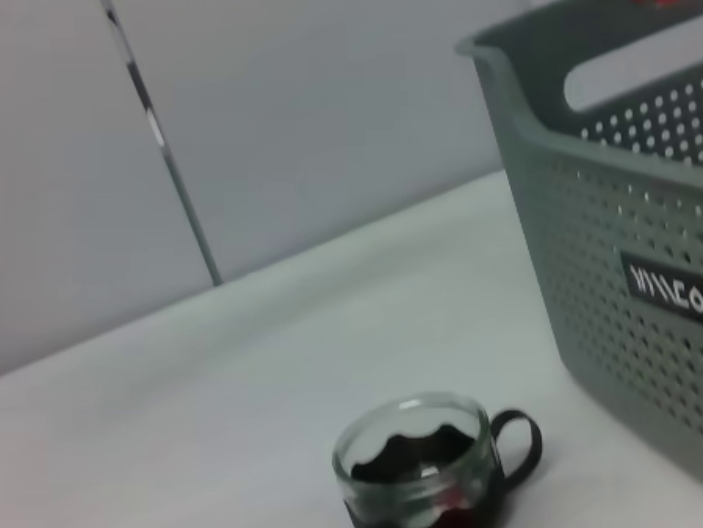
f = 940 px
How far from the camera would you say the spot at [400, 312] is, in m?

0.700

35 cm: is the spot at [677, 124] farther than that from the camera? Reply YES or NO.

YES

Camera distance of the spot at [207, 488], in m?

0.562

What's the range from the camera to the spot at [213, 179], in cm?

88.6

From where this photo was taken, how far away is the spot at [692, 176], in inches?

12.6

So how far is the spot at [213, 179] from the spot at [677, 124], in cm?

45.9

